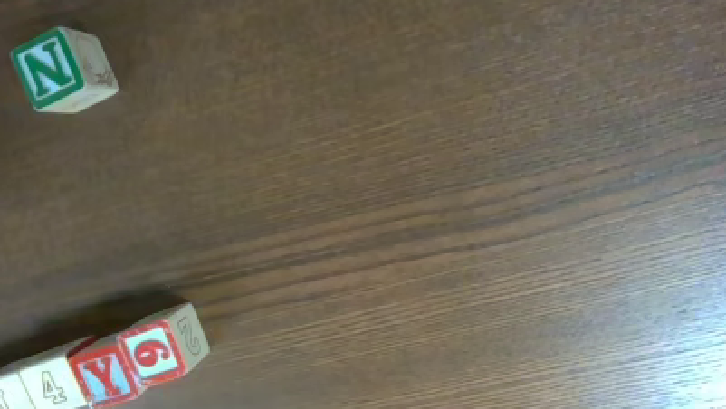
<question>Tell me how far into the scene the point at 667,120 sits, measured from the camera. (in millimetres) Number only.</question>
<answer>268</answer>
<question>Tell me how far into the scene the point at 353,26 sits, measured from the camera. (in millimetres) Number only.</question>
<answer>280</answer>
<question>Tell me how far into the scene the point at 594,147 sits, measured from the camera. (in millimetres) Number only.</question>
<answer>273</answer>
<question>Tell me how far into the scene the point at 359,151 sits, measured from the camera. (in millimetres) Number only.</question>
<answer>286</answer>
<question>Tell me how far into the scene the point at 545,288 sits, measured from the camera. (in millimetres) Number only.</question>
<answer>283</answer>
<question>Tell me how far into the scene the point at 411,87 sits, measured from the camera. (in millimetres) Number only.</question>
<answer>280</answer>
